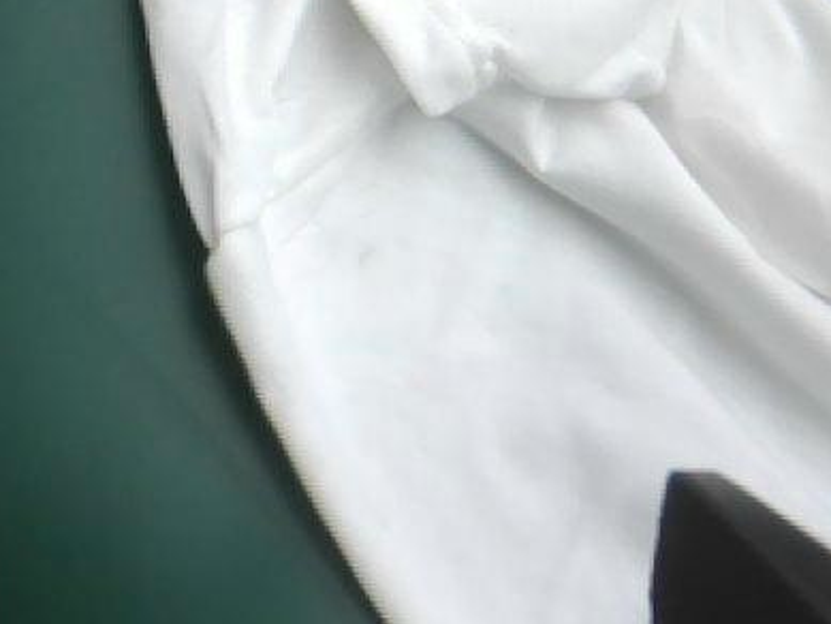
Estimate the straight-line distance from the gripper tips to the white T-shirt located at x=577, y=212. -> Approx. 17.7 centimetres.
